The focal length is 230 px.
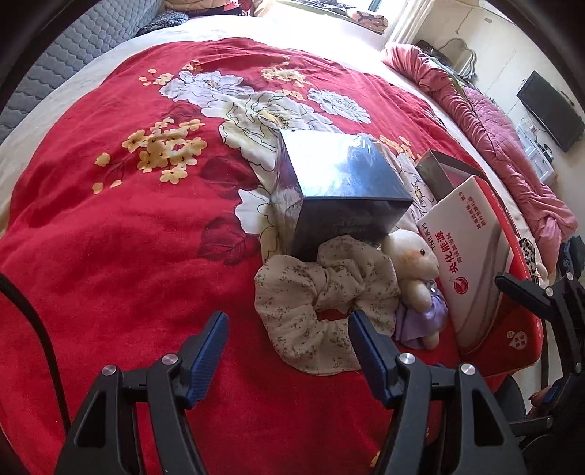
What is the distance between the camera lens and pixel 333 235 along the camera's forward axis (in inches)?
5.41

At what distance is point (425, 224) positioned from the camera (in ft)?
0.65

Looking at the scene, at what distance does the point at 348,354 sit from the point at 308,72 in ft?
1.60

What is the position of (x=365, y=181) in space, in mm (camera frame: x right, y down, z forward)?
(45, -45, 124)

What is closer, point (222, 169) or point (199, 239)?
point (199, 239)

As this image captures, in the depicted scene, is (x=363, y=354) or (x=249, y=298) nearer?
(x=363, y=354)

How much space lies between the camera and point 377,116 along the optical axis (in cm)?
32.1

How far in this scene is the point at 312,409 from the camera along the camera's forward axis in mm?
116

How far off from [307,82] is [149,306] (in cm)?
41.6

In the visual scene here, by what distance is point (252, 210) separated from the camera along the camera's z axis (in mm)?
174

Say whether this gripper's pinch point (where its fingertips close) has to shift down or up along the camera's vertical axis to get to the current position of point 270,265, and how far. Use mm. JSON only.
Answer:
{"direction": "up", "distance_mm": 29}

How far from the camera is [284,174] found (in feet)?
0.45

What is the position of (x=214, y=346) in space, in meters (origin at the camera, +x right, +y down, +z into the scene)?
(-0.035, 0.042, 0.093)

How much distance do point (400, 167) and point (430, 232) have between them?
0.332ft

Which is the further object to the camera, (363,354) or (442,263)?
(442,263)

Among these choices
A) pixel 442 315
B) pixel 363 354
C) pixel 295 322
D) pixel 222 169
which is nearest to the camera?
pixel 363 354

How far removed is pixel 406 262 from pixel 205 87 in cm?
34.5

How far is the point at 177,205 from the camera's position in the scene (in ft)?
0.49

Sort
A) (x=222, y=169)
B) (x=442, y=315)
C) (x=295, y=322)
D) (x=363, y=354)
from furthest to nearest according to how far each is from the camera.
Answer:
1. (x=222, y=169)
2. (x=442, y=315)
3. (x=295, y=322)
4. (x=363, y=354)

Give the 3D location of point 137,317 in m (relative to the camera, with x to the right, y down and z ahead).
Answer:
(-0.096, 0.039, 0.114)

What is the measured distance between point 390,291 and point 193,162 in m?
0.19

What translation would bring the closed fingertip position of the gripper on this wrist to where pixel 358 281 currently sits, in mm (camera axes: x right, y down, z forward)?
(44, -18, 10)

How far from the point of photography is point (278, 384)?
119 millimetres

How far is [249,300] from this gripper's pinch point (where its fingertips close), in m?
0.03

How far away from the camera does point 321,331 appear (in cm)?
13.2

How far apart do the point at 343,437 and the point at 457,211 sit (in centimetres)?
20.5

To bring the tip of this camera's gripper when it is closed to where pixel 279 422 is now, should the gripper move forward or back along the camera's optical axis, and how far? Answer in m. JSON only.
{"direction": "back", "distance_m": 0.022}
